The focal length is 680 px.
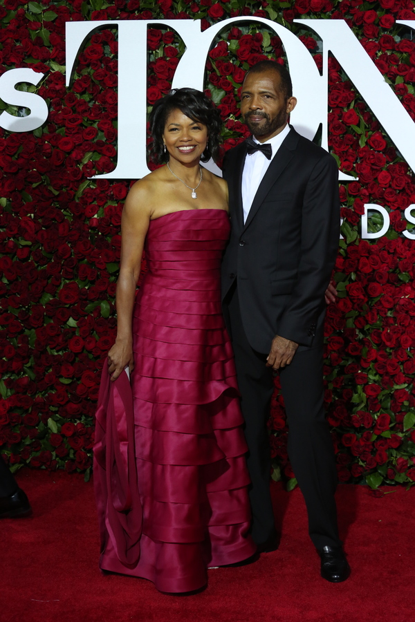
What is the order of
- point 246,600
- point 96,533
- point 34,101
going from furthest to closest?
1. point 34,101
2. point 96,533
3. point 246,600

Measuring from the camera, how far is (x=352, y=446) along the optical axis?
372 centimetres

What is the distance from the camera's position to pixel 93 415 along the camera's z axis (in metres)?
3.84

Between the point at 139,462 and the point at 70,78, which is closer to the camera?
the point at 139,462

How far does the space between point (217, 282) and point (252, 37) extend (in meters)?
1.59

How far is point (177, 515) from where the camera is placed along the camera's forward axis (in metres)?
2.59

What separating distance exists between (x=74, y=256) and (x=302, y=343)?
1.65 m

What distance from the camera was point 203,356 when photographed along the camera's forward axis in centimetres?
268

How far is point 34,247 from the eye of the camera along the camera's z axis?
3.81m

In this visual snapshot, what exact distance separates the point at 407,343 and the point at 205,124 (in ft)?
5.71

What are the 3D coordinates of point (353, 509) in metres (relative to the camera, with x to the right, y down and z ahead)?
(0.73, 0.99, 3.42)

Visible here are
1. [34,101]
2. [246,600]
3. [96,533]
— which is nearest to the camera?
[246,600]

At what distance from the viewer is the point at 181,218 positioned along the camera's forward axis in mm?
2609

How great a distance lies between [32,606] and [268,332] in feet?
4.39

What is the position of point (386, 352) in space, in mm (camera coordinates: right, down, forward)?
(983, 229, 3738)

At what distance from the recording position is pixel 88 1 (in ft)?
12.1

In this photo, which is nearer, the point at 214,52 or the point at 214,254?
the point at 214,254

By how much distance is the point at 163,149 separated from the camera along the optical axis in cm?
276

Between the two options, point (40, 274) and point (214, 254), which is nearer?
point (214, 254)

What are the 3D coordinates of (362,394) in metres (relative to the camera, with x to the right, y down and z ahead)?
(0.84, 0.46, 3.73)

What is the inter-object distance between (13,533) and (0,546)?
0.46ft

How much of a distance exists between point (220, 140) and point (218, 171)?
33.2 inches

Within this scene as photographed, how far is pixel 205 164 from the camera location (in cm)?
367
